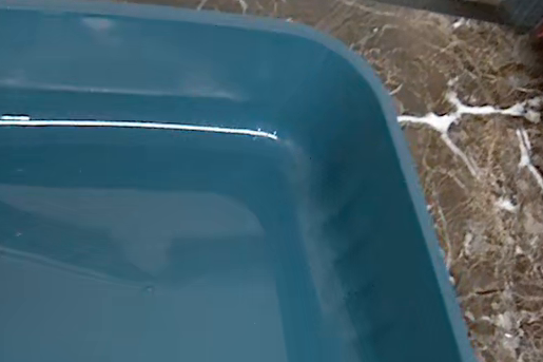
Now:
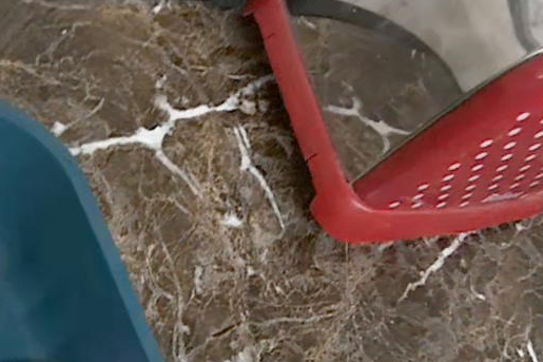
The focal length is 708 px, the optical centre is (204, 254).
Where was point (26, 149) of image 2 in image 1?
[355, 84]
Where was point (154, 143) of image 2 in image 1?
[441, 127]
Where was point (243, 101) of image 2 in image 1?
[528, 110]
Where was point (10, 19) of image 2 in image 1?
[333, 15]
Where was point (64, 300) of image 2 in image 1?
[358, 211]
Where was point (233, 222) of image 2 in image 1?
[506, 206]
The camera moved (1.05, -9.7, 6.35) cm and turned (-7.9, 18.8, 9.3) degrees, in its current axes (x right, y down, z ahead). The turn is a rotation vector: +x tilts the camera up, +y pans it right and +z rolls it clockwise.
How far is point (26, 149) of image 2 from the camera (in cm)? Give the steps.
Match in image 1: (355, 84)
Lens distortion: small, but non-square pixels can throw off triangulation
Depth by eye ≈ 29.8 cm
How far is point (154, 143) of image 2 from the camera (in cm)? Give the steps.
Match in image 1: (441, 127)
Lens distortion: small, but non-square pixels can throw off triangulation
Depth by eye ≈ 41.9 cm
